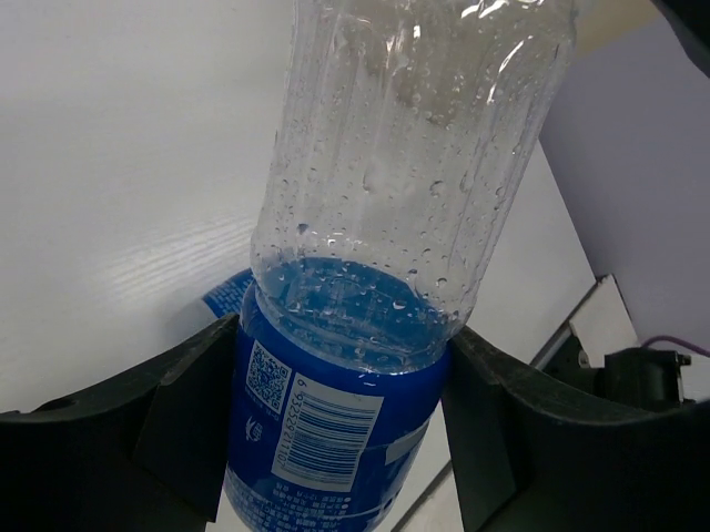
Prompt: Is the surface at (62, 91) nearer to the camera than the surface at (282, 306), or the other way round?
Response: The surface at (282, 306) is nearer.

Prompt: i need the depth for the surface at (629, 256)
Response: 70.0 cm, roughly.

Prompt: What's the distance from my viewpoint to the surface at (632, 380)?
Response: The camera is 44.4 cm from the surface at (632, 380).

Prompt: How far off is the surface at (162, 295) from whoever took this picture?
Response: Approximately 28.2 cm.

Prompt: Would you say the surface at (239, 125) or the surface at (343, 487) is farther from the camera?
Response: The surface at (239, 125) sits farther back.

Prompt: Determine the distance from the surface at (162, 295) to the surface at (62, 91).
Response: About 14.2 cm, straight-line.

